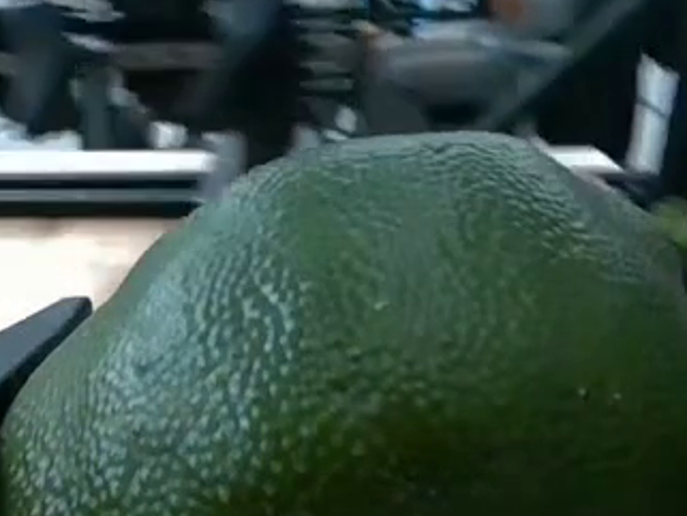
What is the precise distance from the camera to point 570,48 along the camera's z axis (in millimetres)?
586

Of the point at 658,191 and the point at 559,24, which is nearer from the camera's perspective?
the point at 658,191

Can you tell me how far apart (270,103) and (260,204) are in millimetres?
248

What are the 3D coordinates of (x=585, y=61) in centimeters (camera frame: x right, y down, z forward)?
(19.8, -16.3, 58.5)

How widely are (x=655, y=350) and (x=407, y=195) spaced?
2.6cm

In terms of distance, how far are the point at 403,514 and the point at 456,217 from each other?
0.027m

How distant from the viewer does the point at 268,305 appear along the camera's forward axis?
0.206 ft

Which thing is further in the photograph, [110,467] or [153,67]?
[153,67]

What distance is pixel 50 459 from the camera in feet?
0.206

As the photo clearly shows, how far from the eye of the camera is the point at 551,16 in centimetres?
162.3

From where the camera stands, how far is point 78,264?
1.805 ft

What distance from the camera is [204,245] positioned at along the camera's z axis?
0.070 metres

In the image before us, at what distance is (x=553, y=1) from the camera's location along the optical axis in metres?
1.609

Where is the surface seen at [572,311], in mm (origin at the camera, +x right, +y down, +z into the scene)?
(20, 5, 64)

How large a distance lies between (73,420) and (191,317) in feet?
0.048

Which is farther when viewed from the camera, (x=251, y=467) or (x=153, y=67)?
(x=153, y=67)

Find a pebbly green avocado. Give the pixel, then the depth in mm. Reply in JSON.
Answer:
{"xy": [362, 367], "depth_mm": 59}

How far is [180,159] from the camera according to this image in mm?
731
